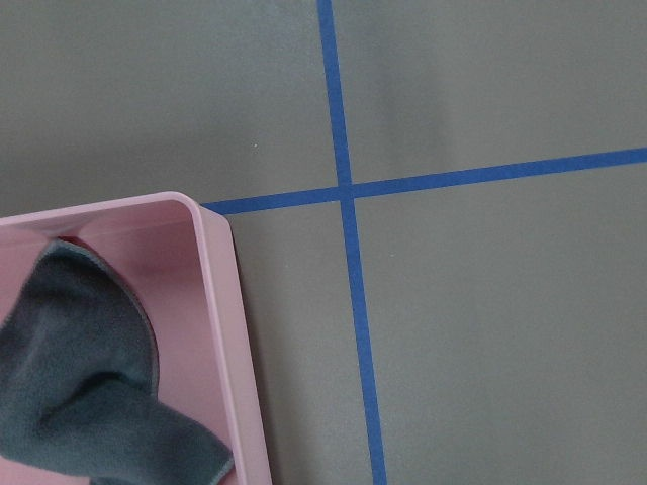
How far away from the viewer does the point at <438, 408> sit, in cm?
34.4
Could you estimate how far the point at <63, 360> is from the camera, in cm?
30.7
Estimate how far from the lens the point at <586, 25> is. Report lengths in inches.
12.9
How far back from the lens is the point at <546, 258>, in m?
0.336
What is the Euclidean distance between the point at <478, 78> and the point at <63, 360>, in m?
0.342
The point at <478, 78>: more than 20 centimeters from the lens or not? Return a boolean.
true
